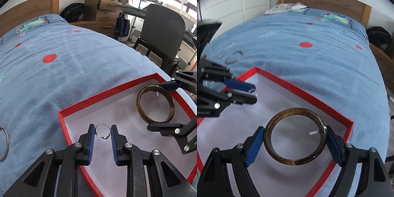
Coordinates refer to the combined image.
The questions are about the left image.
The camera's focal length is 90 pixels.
Question: Estimate, in the real 3D scene, the distance from the blue bedspread near column 54, row 75 to the red box near column 132, row 84. Reply in plain English.
Answer: Looks like 0.159 m.

Question: Tell me the distance between the camera and the surface at column 111, row 119. Reply in plain English.
Answer: Roughly 0.138 m from the viewpoint.

Question: Looking at this photo, is the surface at column 67, row 45 or the blue bedspread near column 54, row 75 farther from where the picture was taken? Reply in plain English.
Answer: The surface at column 67, row 45 sits farther back.

